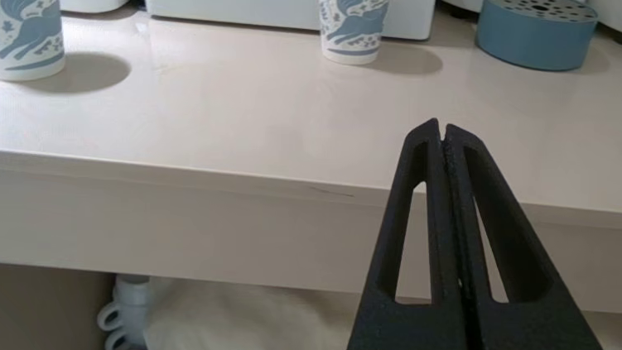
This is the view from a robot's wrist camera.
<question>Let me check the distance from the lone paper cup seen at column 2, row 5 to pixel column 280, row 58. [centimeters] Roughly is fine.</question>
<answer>The distance is about 20 centimeters.</answer>
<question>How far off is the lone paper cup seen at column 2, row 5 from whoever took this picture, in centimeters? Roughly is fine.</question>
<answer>Roughly 39 centimeters from the viewpoint.</answer>
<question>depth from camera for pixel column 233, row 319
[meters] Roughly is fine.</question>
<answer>Around 0.65 meters.</answer>
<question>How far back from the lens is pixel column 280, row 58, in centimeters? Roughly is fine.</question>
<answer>It's about 49 centimeters away.</answer>
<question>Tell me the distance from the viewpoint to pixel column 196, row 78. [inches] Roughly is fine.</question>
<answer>It's about 18 inches away.</answer>
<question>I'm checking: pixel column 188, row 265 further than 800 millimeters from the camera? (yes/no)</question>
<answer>no</answer>
